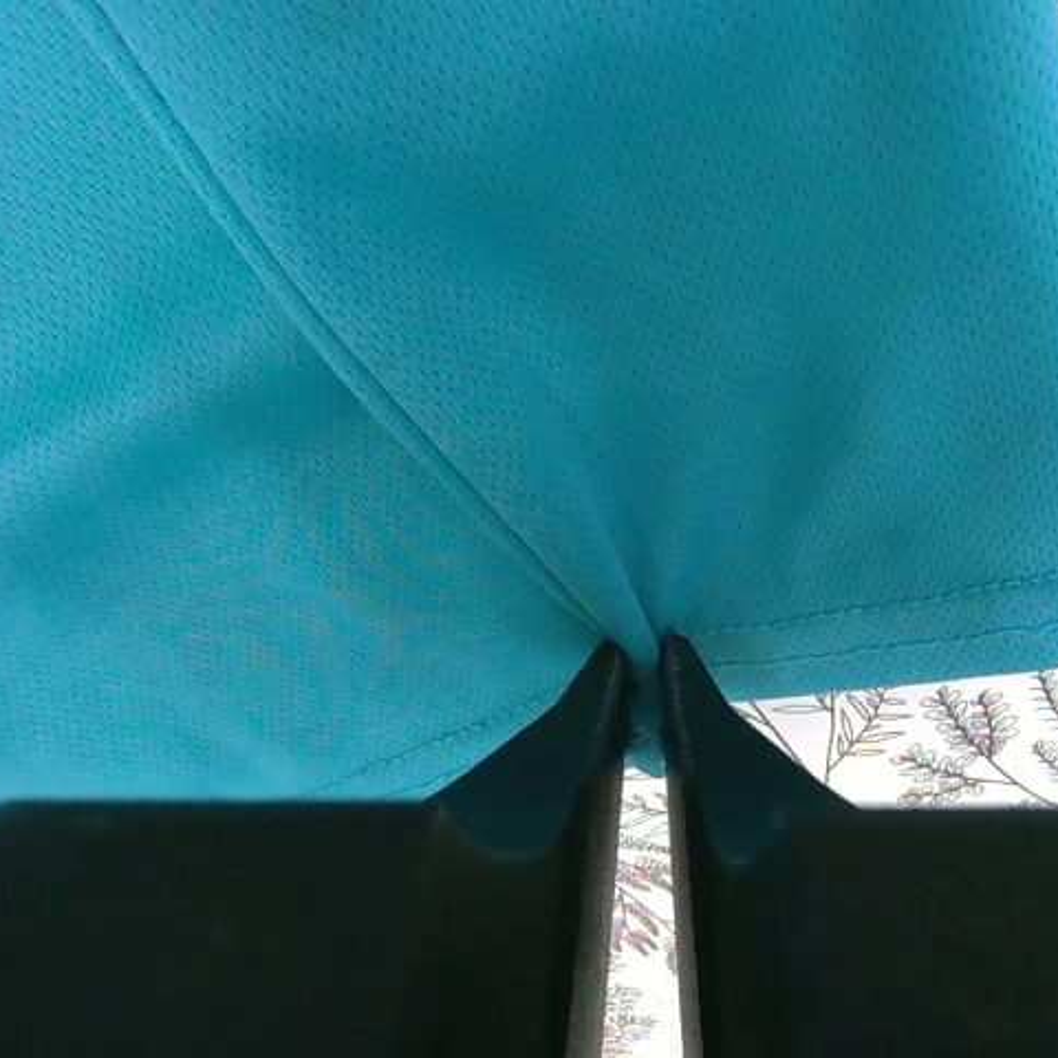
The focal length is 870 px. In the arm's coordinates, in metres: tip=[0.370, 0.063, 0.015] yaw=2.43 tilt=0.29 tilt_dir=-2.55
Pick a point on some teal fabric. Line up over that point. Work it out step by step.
Teal fabric: at (413, 351)
Spot straight below the gripper: (643, 650)
Error right in the picture ≈ -0.030 m
Error up in the picture ≈ 0.056 m
Picture right, in the arm's axes = (cos(yaw), sin(yaw)) = (cos(2.43), sin(2.43)) = (-0.757, 0.653)
Picture up, in the arm's axes = (-sin(yaw), cos(yaw)) = (-0.653, -0.757)
Move = error right × picture right + error up × picture up = -0.030 × (-0.757, 0.653) + 0.056 × (-0.653, -0.757) = (-0.014, -0.062) m
Target = tip + move = (0.370, 0.063) + (-0.014, -0.062) = (0.356, 0.001) m
Length of the move = √((-0.014)² + (-0.062)²) = 0.064 m
Lined up to begin with (within 0.02 m)? 0.064 ≥ 0.02, so no
